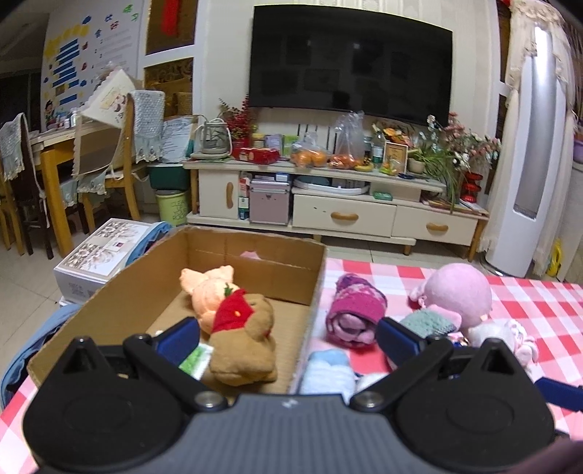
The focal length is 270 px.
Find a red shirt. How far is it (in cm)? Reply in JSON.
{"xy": [233, 312], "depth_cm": 24.9}
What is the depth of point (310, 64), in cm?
122.4
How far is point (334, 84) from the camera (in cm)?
126.6
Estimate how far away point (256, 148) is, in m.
1.280
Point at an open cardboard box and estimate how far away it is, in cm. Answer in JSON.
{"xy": [255, 244], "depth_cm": 36.1}
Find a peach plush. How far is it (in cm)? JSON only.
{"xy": [204, 288], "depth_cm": 30.6}
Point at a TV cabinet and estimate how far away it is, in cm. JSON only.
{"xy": [328, 212], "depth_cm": 135.3}
